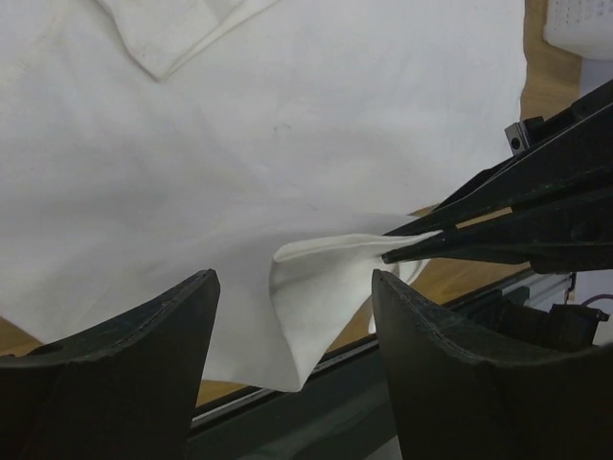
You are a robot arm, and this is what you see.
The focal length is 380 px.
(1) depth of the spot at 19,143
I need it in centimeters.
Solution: 19.1 cm.
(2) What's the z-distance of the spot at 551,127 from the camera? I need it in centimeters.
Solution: 18.4 cm.
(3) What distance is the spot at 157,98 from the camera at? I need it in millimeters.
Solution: 230 mm.
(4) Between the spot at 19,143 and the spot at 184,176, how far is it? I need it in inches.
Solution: 3.5 in.
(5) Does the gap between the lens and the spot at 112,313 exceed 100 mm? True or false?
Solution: True.
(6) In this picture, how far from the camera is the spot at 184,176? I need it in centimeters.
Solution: 24.8 cm.
